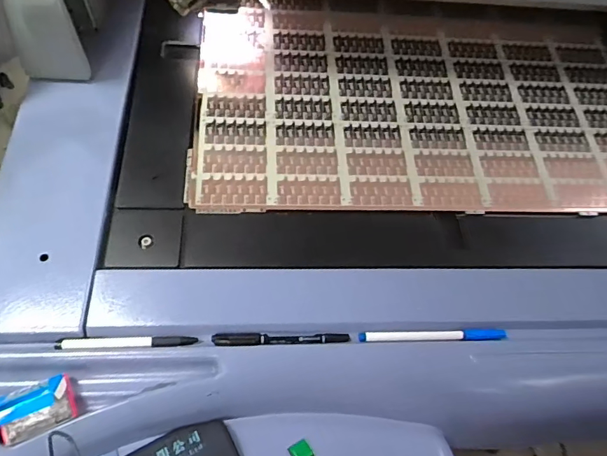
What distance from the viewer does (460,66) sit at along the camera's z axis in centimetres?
68.8

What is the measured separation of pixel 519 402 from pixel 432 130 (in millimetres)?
353

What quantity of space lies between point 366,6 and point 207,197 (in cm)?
43.5

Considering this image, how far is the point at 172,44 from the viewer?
0.656 metres

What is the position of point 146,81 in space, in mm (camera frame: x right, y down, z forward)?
(-212, -197, 616)

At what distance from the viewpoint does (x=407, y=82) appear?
0.662 m

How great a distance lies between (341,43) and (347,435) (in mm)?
536

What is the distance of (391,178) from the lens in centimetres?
57.6

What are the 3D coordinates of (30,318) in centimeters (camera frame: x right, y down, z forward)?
(-27.1, 8.9, 45.3)

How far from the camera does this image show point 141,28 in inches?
26.12

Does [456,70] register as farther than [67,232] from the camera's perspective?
Yes

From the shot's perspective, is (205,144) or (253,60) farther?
(253,60)

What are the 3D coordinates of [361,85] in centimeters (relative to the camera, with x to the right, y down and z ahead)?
(8.2, -20.3, 65.2)

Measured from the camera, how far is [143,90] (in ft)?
1.986

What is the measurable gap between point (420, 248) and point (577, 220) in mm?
231

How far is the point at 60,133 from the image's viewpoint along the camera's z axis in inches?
21.72

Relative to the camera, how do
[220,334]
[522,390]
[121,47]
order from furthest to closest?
1. [121,47]
2. [522,390]
3. [220,334]

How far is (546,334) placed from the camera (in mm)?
504

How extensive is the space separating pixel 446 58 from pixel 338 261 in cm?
38.7

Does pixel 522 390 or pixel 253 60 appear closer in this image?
pixel 522 390

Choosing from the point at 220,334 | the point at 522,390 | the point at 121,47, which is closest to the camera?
the point at 220,334

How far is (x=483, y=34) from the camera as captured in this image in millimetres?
768

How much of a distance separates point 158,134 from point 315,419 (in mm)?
385
